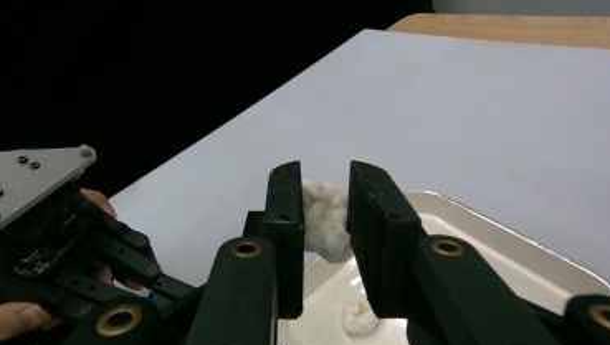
The tray at x=524, y=250 appears at a camera distance of 20.7 cm.
Of pixel x=503, y=4 and pixel x=586, y=184, the lower depth value goes to pixel x=586, y=184.
Measured from the camera, pixel x=407, y=283 is 7.7 cm away.
The distance from the camera to pixel x=382, y=335 is 21.3 cm.
Of pixel x=357, y=73 and pixel x=81, y=169, the camera is farther from pixel x=357, y=73.
From the lens, pixel x=552, y=48 is about 35.9 cm away.
The real-world distance between pixel x=586, y=184 and pixel x=357, y=73 is approximately 31.1 cm.
